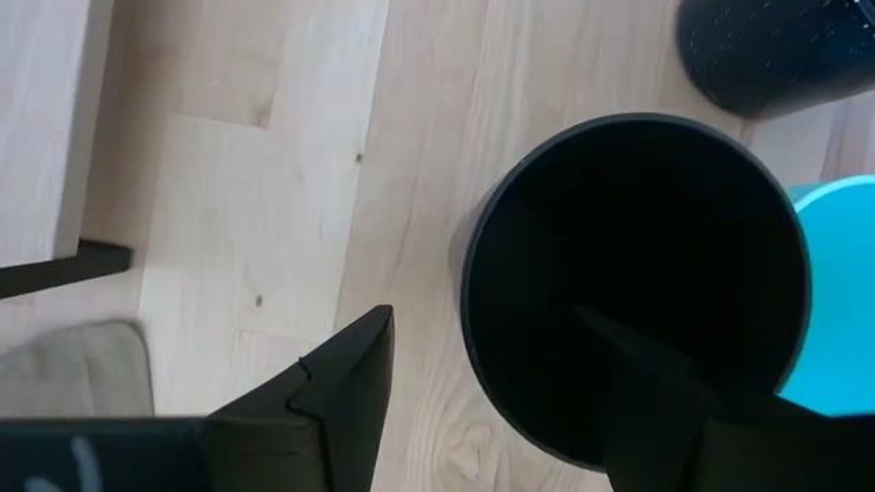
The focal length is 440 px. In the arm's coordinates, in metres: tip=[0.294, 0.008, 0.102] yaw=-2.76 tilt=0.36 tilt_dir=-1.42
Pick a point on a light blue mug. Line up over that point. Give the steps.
Light blue mug: at (830, 381)
Spot straight below the gripper: (443, 289)
Offset right in the picture ≈ 0.130 m
Offset up in the picture ≈ -0.027 m
Picture right, in the arm's axes = (cos(yaw), sin(yaw)) = (cos(-2.76), sin(-2.76)) = (-0.928, -0.372)
Picture up, in the arm's axes = (-sin(yaw), cos(yaw)) = (0.372, -0.928)
Move = offset right · picture right + offset up · picture up = 0.130 · (-0.928, -0.372) + (-0.027) · (0.372, -0.928) = (-0.131, -0.023) m
Target = tip + move = (0.294, 0.008) + (-0.131, -0.023) = (0.163, -0.015) m
Length of the move = √((-0.131)² + (-0.023)²) = 0.133 m
Lined up before the move (within 0.02 m)? 0.133 ≥ 0.02, so no
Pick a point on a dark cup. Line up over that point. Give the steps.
Dark cup: at (636, 226)
Spot straight below the gripper: (443, 289)
Offset right in the picture ≈ 0.057 m
Offset up in the picture ≈ 0.027 m
Picture right, in the arm's axes = (cos(yaw), sin(yaw)) = (cos(-2.76), sin(-2.76)) = (-0.928, -0.372)
Picture up, in the arm's axes = (-sin(yaw), cos(yaw)) = (0.372, -0.928)
Move = offset right · picture right + offset up · picture up = 0.057 · (-0.928, -0.372) + 0.027 · (0.372, -0.928) = (-0.043, -0.046) m
Target = tip + move = (0.294, 0.008) + (-0.043, -0.046) = (0.251, -0.038) m
Length of the move = √((-0.043)² + (-0.046)²) = 0.063 m
Lined up before the move (within 0.02 m)? 0.063 ≥ 0.02, so no
